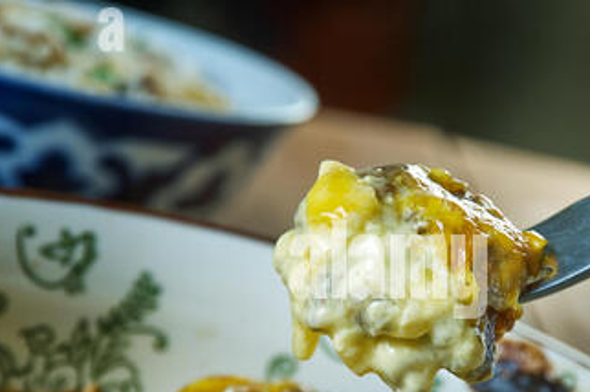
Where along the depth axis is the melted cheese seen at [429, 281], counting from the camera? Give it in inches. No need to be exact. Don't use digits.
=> Nine inches.
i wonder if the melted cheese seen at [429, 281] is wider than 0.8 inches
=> Yep.
